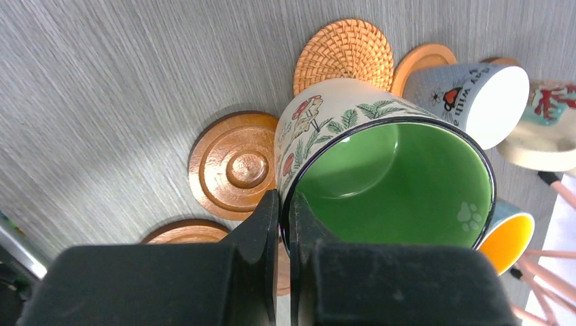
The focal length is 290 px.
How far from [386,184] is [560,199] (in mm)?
569

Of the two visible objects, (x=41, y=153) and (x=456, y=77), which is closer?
(x=41, y=153)

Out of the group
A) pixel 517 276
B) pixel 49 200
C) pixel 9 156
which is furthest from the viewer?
pixel 517 276

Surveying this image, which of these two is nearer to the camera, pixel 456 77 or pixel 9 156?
pixel 9 156

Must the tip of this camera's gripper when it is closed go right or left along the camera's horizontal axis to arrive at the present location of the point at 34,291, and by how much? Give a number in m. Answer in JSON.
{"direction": "left", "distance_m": 0.024}

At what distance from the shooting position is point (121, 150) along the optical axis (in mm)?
234

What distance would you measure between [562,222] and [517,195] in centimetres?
18.5

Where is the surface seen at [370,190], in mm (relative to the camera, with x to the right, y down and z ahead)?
(57, 19, 204)

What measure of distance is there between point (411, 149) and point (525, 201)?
18.83 inches

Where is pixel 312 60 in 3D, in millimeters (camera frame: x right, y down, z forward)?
(22, -91, 257)

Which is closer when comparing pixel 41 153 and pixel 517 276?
pixel 41 153

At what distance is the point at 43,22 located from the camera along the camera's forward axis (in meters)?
0.186

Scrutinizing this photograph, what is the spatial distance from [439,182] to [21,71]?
271 mm

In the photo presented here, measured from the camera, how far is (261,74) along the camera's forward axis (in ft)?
0.821

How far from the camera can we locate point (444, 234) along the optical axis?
0.511 ft

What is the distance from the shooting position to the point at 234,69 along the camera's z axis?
0.241m

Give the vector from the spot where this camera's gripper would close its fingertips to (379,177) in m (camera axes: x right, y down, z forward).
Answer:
(0.067, -0.009, 0.054)

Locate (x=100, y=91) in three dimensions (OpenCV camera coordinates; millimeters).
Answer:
(-137, -53, 212)

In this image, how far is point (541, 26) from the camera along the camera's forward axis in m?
0.350

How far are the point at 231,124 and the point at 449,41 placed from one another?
247 mm

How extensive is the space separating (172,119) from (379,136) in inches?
6.39

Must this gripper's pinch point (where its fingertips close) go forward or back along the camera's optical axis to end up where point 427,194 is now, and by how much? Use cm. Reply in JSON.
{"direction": "forward", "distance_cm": 2.1}

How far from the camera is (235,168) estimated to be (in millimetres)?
271

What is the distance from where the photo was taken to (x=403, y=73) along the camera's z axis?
297 mm

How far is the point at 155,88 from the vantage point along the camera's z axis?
0.738 feet

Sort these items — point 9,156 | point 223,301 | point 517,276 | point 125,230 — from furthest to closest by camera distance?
point 517,276
point 125,230
point 9,156
point 223,301

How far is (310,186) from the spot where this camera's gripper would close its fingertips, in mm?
59
